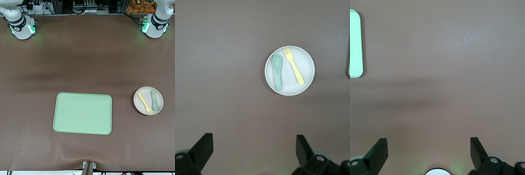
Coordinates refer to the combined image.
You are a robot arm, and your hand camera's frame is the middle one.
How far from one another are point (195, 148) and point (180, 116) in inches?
24.65

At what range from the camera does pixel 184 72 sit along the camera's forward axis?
615 mm

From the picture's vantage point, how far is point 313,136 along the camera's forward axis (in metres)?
0.627

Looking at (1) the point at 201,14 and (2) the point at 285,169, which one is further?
(2) the point at 285,169

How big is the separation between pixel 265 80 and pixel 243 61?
0.126 meters

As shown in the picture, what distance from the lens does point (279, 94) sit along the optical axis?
0.607 meters

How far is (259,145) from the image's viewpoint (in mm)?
649

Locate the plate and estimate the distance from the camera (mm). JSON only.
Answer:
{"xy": [304, 66], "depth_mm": 580}

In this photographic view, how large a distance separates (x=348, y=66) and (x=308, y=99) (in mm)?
206

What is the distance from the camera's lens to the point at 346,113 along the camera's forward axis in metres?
0.602

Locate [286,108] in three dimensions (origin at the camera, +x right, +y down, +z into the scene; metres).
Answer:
(0.106, 0.090, 0.614)

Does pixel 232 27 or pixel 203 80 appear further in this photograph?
pixel 203 80

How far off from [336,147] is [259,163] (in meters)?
0.362

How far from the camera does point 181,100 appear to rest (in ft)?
2.086

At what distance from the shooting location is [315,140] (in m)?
0.629

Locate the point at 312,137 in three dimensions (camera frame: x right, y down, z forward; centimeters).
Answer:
(22.4, 22.2, 62.7)

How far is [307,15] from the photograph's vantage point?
1.807 feet
